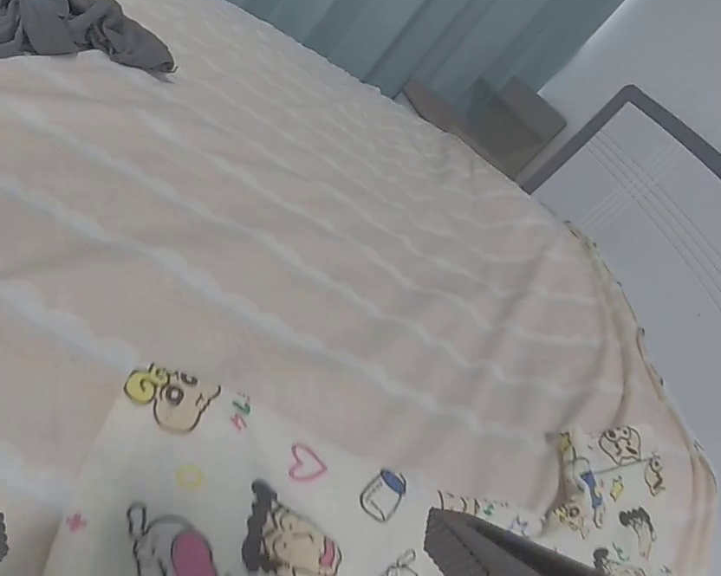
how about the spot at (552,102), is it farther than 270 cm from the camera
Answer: No.
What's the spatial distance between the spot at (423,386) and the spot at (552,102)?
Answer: Approx. 132.3 cm.
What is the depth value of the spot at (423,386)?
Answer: Approx. 36.9 cm.
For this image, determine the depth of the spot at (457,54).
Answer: Approx. 140.2 cm.
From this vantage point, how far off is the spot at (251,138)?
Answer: Approx. 45.6 cm.
